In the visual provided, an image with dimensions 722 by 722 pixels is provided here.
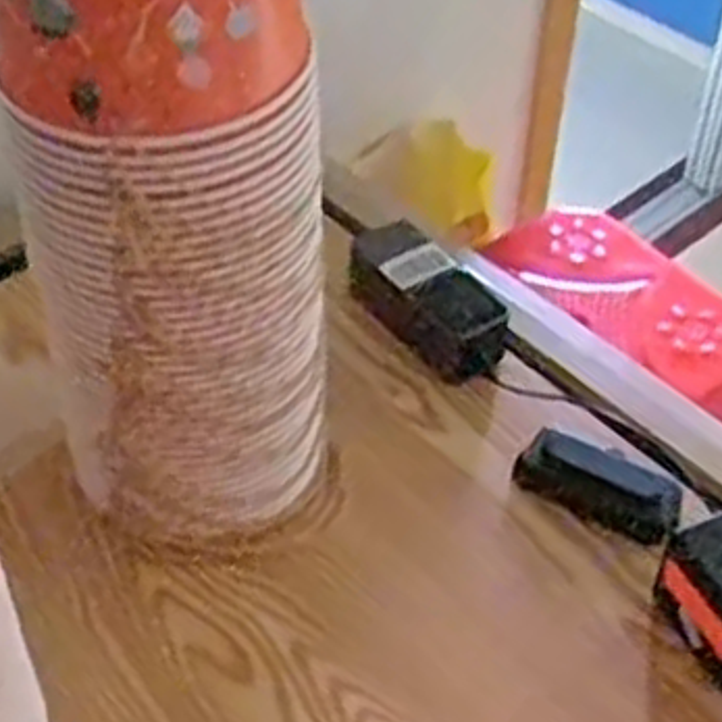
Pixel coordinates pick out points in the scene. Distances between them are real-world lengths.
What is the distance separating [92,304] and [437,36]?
1036mm

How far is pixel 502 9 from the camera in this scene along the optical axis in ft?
5.19

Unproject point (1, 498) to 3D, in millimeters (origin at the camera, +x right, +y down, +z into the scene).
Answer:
(-231, 88, 805)

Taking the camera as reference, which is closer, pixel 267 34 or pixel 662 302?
pixel 267 34

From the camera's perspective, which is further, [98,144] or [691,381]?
[691,381]

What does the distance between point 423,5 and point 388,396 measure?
32.86 inches

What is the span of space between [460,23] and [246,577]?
39.75 inches

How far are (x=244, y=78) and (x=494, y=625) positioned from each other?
35.9cm

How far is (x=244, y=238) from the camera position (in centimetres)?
63.9

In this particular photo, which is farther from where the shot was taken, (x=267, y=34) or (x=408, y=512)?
(x=408, y=512)

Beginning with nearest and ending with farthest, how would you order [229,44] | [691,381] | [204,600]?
[229,44] → [204,600] → [691,381]

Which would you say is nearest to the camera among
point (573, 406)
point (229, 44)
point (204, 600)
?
point (229, 44)

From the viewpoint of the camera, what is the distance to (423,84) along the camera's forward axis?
163.1 centimetres

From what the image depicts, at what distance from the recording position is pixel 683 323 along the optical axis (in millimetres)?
1199

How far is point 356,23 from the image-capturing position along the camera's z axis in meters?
1.60

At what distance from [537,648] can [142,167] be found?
0.36m

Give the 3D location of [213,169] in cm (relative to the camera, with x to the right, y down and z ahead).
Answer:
(-7.0, -9.0, 60.3)

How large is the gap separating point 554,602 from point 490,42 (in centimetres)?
99.9

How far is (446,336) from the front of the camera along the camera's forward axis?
0.91 m

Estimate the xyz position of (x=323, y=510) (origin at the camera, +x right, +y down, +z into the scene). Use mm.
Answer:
(-24, 97, 813)

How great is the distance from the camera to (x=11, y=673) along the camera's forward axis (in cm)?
67.7

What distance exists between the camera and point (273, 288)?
2.206 feet

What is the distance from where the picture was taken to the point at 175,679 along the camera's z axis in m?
0.72
